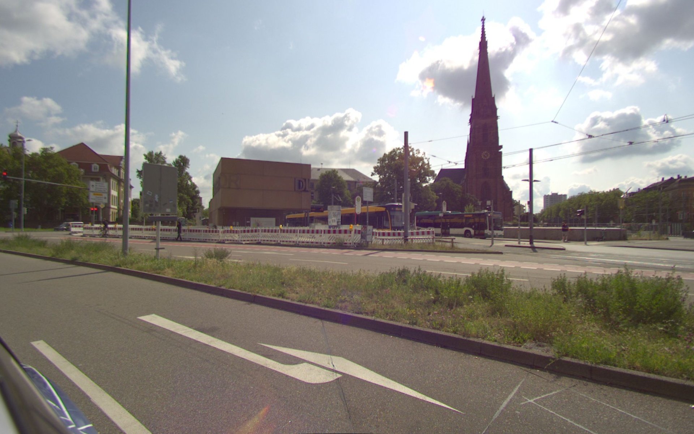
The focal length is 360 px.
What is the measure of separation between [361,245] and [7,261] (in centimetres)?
1583

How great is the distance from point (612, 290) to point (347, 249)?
50.5ft

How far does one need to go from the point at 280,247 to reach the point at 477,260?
12700 millimetres

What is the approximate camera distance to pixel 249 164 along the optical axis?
117 ft

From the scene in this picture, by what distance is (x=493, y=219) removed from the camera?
28.9 metres

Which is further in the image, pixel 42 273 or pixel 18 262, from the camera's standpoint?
pixel 18 262

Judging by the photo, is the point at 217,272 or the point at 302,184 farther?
the point at 302,184

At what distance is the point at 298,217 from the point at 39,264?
42.9 metres

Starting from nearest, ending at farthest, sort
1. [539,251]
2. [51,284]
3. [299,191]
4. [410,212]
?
[51,284], [539,251], [410,212], [299,191]

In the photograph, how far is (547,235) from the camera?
39.9 m

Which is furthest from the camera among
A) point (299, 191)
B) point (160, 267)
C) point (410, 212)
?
point (299, 191)

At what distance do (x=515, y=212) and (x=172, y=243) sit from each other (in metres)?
27.8

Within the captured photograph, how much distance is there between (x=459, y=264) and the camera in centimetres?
1333

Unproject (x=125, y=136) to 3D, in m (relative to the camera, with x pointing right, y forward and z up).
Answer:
(-7.99, 13.37, 2.84)

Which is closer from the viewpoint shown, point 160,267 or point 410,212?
point 160,267

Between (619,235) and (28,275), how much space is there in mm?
48886

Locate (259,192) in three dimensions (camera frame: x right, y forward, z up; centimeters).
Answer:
(-819, 3599, 224)

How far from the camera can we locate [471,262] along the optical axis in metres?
14.1

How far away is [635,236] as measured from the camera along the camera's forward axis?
144ft

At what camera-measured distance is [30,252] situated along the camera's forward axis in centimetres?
1633

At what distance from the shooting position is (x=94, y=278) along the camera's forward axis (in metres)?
9.47

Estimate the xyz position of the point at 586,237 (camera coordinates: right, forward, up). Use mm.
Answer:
(22515, 33218, -1910)

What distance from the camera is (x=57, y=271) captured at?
10.8 meters
